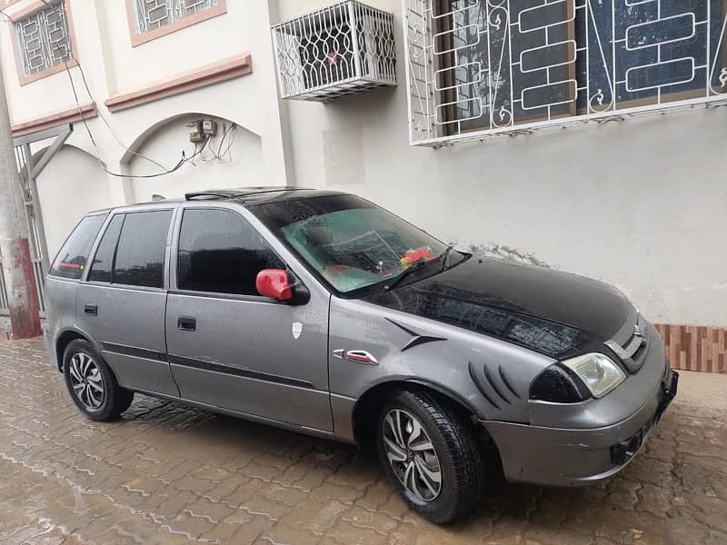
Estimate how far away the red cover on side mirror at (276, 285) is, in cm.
304.1
